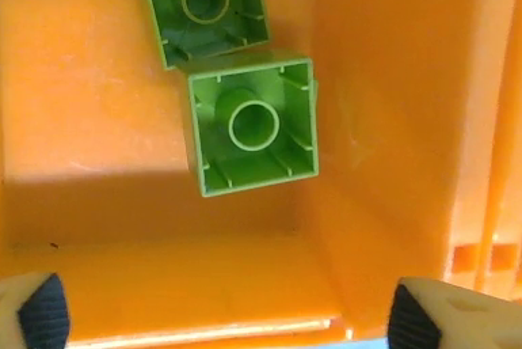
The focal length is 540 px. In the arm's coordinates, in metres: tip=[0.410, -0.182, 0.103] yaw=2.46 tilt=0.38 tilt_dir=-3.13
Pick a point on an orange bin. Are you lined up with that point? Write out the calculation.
Orange bin: pixel (12, 114)
Spot straight below the gripper: (151, 157)
Gap right in the picture ≈ -0.041 m
Gap up in the picture ≈ 0.016 m
Picture right, in the arm's axes = (cos(yaw), sin(yaw)) = (cos(2.46), sin(2.46)) = (-0.777, 0.630)
Picture up, in the arm's axes = (-sin(yaw), cos(yaw)) = (-0.630, -0.777)
Move = gap right × picture right + gap up × picture up = -0.041 × (-0.777, 0.630) + 0.016 × (-0.630, -0.777) = (0.022, -0.038) m
Target = tip + move = (0.410, -0.182) + (0.022, -0.038) = (0.432, -0.220) m
Distance to move = √(0.022² + (-0.038)²) = 0.044 m
Lined up (within 0.02 m)? 0.044 ≥ 0.02, so no
